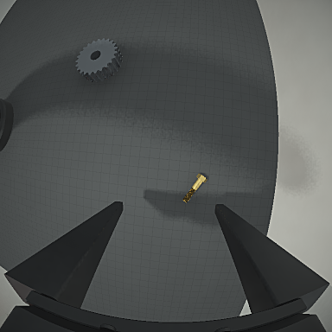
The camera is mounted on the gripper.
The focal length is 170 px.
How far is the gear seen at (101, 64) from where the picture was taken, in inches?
That's 6.2 in.
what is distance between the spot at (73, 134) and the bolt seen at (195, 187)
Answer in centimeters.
They're about 14.7 cm apart.
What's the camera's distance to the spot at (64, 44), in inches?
The depth is 7.3 in.
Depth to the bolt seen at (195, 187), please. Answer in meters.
Roughly 0.163 m.
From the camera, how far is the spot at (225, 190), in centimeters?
It's about 16.8 cm away.
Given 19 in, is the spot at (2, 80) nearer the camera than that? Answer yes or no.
Yes
